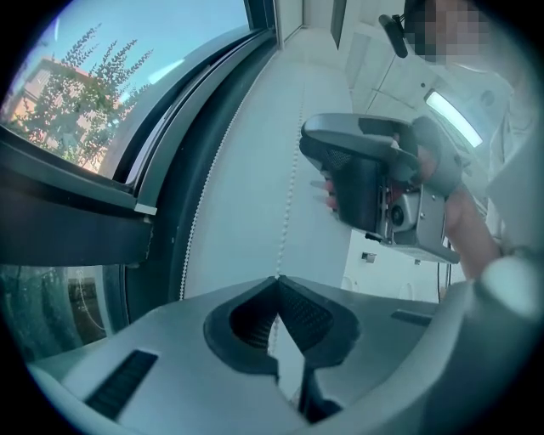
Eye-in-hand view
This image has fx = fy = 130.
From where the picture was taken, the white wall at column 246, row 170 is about 18.7 cm away.
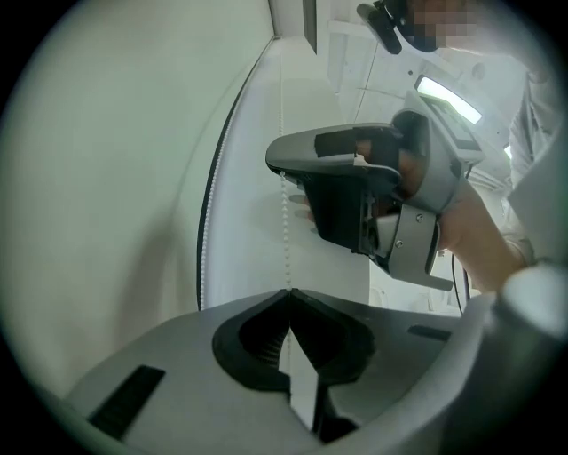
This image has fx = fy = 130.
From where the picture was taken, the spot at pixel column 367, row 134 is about 9.0 cm away.
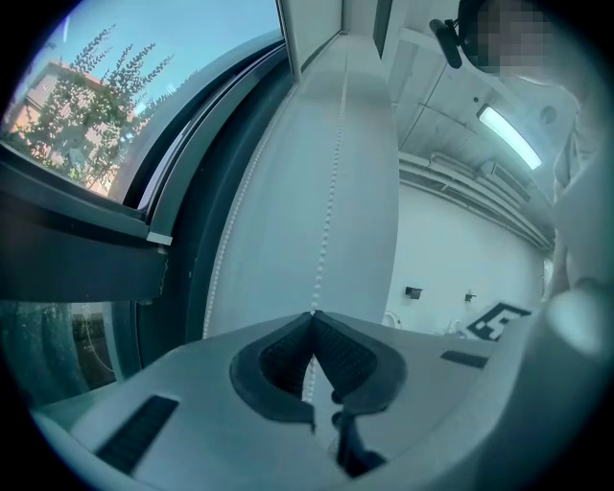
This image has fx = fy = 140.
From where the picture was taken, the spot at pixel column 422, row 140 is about 121.1 cm away.
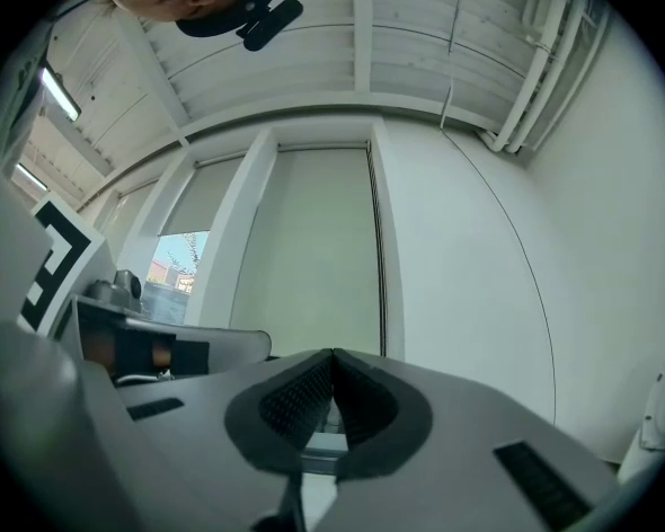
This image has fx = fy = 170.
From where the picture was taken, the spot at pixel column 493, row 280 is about 53.5 cm away.
